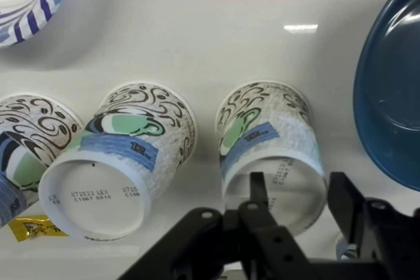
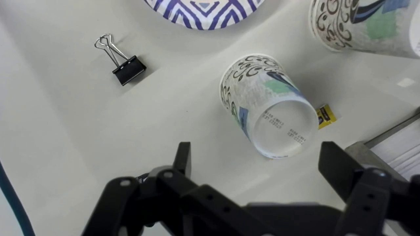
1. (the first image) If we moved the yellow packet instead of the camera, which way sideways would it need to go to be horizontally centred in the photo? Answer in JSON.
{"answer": "right"}
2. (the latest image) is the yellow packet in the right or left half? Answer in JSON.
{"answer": "right"}
